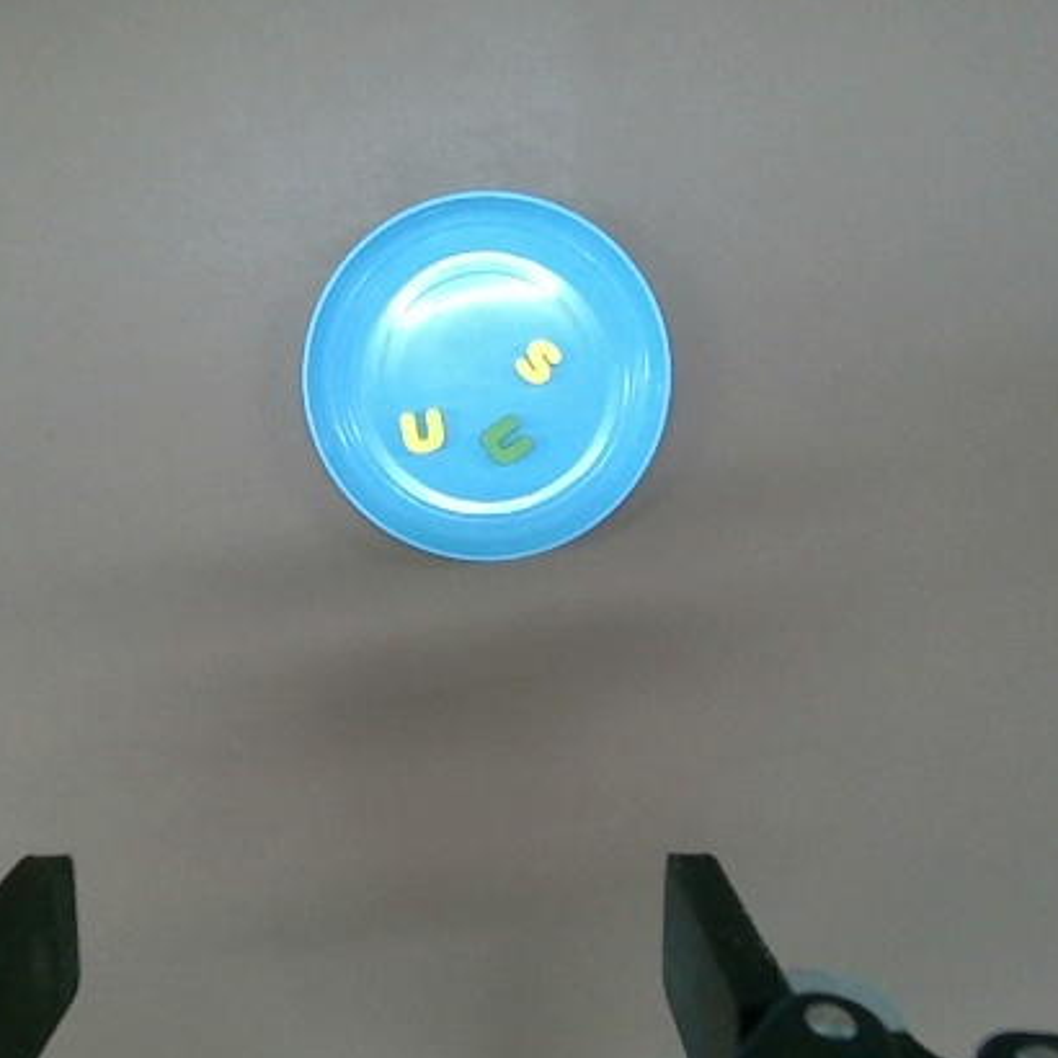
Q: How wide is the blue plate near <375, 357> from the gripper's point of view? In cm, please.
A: 19.8cm
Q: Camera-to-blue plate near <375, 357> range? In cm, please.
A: 55.2cm
